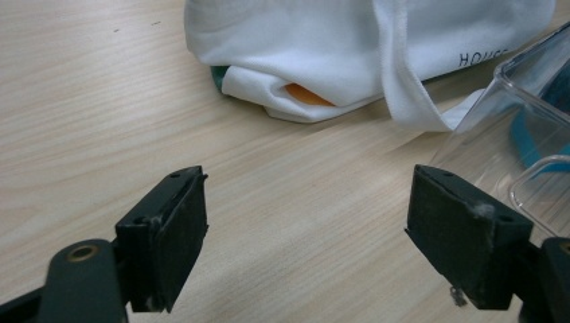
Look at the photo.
How far is point [514, 136] from me, looking through this camera? The depth is 11.9 centimetres.
How far is point [467, 256] from me, looking through this camera? The depth is 7.2 centimetres.
How far is point [90, 16] from me, looking through this camera? The depth is 25.7 centimetres.
How far is point [234, 280] from me, looking through this camera? The depth is 13.4 centimetres.
How far is point [300, 143] from me, looking through this camera? The depth is 18.6 centimetres.
How far is point [409, 190] from me, looking through this camera? The depth is 17.1 centimetres.
Depth of point [4, 228] from the viewer? Somewhere near 14.0 centimetres.
